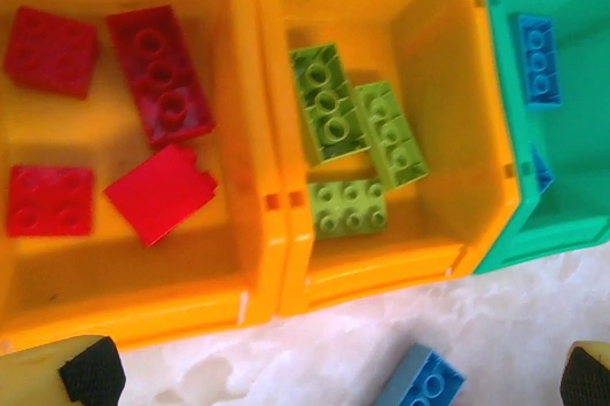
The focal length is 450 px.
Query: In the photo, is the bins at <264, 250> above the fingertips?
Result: Yes.
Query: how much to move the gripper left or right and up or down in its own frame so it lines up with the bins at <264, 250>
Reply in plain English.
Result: To line the gripper up with the bins at <264, 250> in its own frame, it should move 30 mm to the left and 26 mm down.
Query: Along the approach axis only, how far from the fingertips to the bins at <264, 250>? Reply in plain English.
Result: The forward offset of the bins at <264, 250> from the gripper's fingertips along the approach axis is 82 mm.
